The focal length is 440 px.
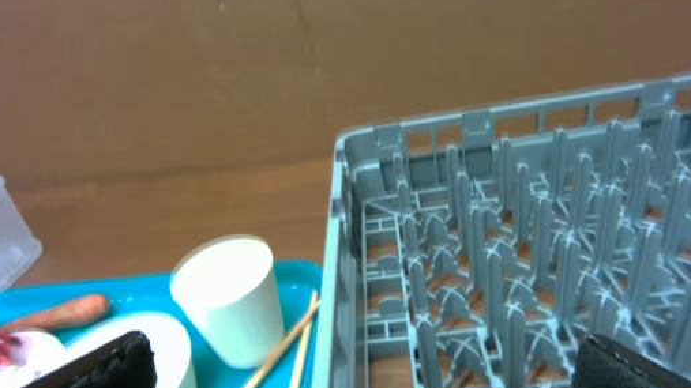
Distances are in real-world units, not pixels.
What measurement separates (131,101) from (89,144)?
0.124 metres

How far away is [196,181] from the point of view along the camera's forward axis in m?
0.690

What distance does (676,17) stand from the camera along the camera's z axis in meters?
0.506

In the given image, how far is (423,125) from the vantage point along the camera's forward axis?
46.8 centimetres

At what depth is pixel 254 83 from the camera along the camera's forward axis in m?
0.627

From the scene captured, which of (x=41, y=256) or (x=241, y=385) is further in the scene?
(x=41, y=256)

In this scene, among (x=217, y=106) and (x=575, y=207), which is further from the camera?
(x=217, y=106)

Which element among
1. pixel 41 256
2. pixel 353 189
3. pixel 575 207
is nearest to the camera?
pixel 575 207

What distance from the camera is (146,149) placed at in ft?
2.347

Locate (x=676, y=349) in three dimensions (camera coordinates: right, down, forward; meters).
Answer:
(0.202, 0.095, 0.260)

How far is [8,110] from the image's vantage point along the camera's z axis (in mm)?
710

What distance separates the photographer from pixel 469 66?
570 millimetres

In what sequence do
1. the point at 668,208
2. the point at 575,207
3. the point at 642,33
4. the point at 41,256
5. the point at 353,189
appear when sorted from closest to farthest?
the point at 668,208
the point at 575,207
the point at 353,189
the point at 642,33
the point at 41,256

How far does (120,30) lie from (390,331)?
0.541 meters

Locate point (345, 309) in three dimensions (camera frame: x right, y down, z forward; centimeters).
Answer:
(0.0, 7.9, 30.1)

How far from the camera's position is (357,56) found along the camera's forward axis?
1.917 ft

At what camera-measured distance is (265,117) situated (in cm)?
65.4

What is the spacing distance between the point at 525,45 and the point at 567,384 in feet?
1.372

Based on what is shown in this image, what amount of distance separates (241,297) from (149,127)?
1.556ft

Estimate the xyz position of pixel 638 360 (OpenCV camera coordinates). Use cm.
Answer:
(5.2, 3.0, 7.6)

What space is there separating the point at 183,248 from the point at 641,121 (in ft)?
1.738

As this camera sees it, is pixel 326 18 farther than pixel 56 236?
No

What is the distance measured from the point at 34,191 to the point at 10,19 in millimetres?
295
